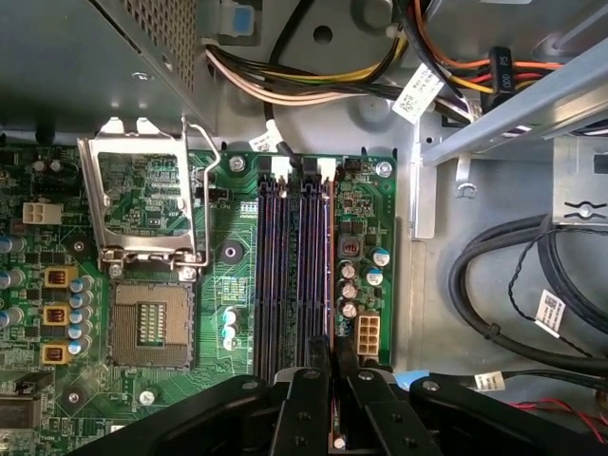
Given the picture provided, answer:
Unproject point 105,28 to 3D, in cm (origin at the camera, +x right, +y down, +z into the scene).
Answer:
(-4.8, -4.9, 8.9)

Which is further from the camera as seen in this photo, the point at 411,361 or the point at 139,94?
the point at 411,361

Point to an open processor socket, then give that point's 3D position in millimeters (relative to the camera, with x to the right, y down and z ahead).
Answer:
(146, 323), at (-78, 45, 184)

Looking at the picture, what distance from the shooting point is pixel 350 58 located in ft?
0.640

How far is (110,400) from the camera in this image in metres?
0.185

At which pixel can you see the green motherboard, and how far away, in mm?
[228, 219], 185 mm

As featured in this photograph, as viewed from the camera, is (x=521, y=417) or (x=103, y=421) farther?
(x=103, y=421)

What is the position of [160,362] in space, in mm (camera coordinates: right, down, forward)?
(-71, 64, 183)

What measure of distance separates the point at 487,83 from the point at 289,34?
0.101m

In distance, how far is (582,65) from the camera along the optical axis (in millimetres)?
79

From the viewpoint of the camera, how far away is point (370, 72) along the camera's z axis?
18.2cm

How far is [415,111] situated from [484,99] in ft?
0.102

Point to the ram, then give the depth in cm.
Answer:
(331, 284), 17.6 cm

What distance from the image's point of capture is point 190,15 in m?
0.147

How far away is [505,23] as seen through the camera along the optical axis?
0.146 m

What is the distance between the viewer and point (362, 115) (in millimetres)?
196

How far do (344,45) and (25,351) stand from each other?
0.224 metres

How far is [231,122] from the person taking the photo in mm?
194

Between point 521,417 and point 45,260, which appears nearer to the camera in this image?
point 521,417

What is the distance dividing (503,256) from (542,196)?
3.8cm
